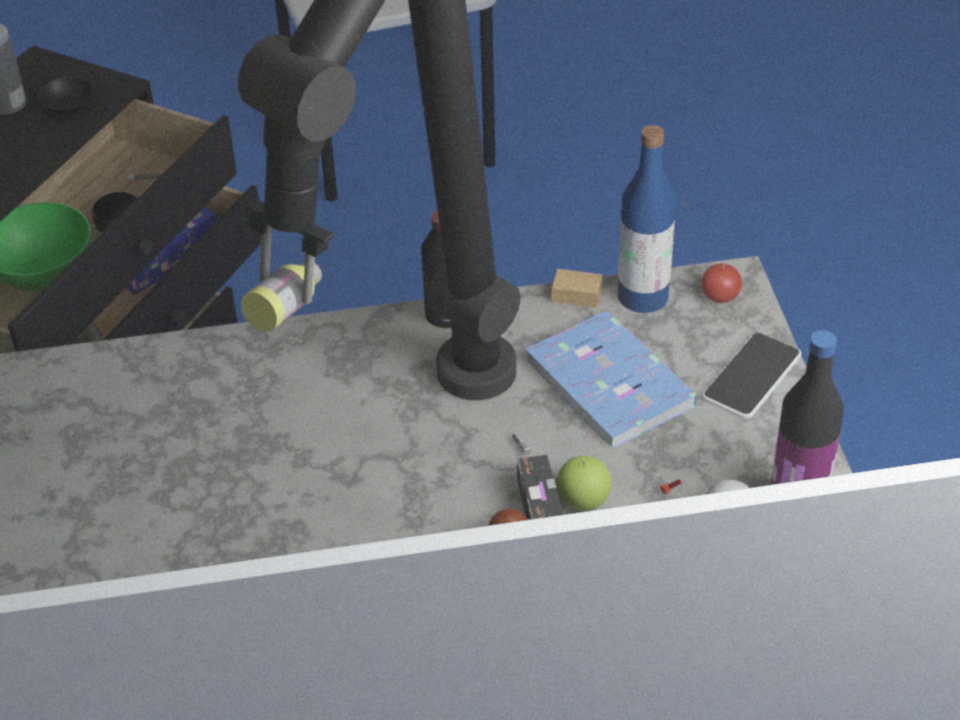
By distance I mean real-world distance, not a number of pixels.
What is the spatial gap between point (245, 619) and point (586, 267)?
7.171ft

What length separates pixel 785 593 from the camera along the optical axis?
1.776 m

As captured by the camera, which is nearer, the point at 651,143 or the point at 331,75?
the point at 331,75

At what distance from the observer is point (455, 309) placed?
2.318m

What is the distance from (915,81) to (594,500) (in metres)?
2.353

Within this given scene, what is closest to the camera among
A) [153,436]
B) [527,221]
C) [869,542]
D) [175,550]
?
[869,542]

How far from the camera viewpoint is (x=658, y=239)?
2.437 metres

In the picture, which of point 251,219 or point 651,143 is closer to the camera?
point 251,219

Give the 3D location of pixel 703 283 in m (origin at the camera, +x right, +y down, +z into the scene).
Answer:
(0.327, -0.112, 2.524)

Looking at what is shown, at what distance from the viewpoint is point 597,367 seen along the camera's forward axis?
2.422 meters

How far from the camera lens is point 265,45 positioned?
1.842 metres

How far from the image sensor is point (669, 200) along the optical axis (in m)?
2.408

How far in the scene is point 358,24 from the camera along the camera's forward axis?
72.42 inches

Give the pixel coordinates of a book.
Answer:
(610, 379)

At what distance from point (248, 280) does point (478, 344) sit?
147.6 centimetres

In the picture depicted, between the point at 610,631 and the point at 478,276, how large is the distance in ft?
2.132

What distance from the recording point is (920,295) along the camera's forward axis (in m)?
3.660

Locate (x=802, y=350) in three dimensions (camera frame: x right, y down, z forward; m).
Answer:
(0.664, -0.020, 3.548)
